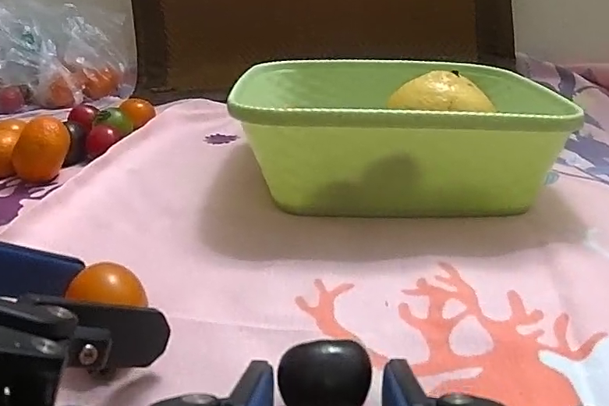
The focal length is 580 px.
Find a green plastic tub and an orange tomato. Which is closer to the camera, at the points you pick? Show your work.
Green plastic tub: pixel (327, 143), depth ≈ 24.5 cm
Orange tomato: pixel (111, 283), depth ≈ 17.4 cm
Depths: 17.4 < 24.5
Closer to the camera: orange tomato
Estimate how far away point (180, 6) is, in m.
0.559
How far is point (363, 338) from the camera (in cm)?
19.0
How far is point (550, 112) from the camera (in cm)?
29.2
